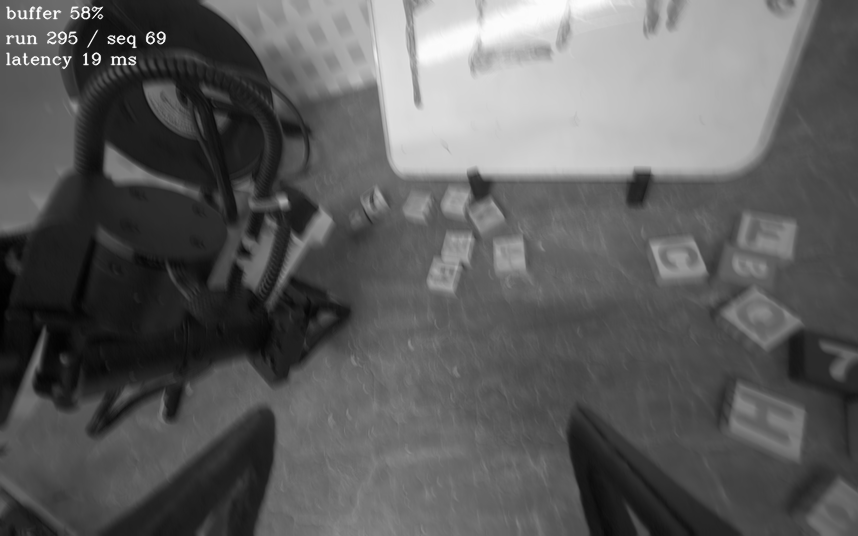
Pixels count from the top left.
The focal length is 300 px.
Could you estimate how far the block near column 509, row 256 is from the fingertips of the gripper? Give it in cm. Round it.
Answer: 22 centimetres
